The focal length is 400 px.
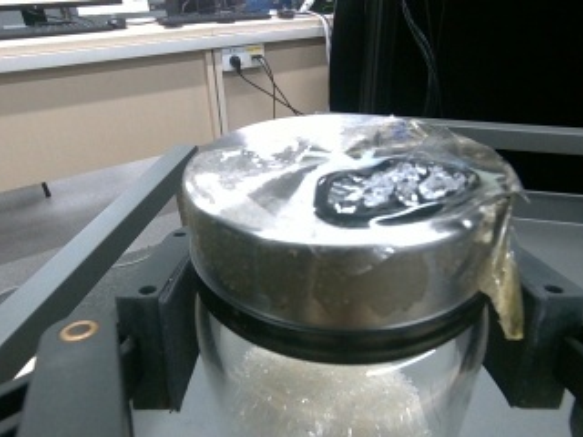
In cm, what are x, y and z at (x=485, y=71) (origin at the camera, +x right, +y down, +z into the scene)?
(51.1, -38.6, 102.9)

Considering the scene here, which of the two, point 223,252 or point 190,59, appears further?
point 190,59

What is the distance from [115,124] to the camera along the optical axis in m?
1.529

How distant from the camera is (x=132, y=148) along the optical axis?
1608 mm

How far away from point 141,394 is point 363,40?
1288 mm

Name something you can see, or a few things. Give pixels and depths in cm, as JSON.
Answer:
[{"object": "shiny metal lid", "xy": [339, 237], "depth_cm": 5.9}]

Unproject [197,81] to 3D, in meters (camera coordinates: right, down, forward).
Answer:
(-0.389, -0.570, 1.633)

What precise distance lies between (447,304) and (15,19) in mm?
2095

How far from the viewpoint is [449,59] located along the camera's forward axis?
42.92 inches

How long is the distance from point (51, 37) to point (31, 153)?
43.2 centimetres

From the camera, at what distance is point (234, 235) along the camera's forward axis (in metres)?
0.063

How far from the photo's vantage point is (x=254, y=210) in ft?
0.218

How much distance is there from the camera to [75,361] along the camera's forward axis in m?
0.061

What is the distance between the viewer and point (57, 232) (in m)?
1.624

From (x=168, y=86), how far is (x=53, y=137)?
0.463 metres

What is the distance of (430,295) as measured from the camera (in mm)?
64

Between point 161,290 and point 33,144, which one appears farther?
point 33,144

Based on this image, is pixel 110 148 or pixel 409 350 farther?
pixel 110 148
